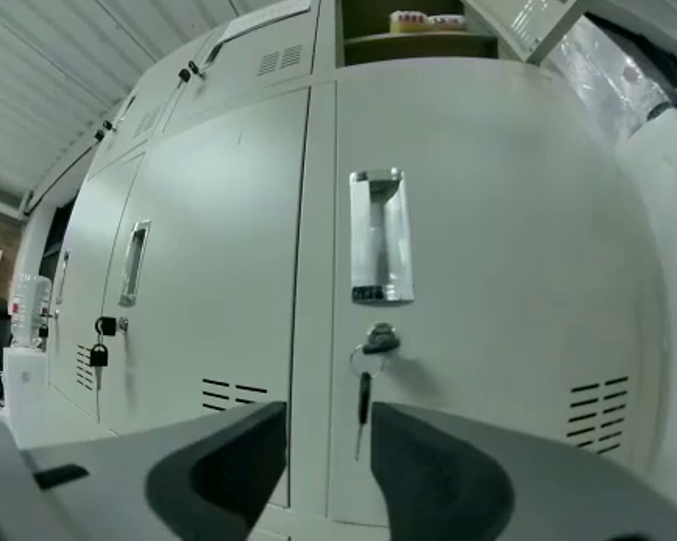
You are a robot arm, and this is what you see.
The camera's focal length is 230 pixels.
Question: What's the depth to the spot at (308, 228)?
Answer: 192 mm

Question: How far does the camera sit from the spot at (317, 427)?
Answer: 149 mm

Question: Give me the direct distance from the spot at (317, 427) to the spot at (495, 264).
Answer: 173 mm

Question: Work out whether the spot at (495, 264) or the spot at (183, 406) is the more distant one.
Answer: The spot at (183, 406)

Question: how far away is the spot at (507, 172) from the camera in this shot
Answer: 166 mm

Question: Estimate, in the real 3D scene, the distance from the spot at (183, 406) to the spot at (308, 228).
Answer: 203 mm

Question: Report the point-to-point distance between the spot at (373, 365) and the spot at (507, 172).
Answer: 186 mm

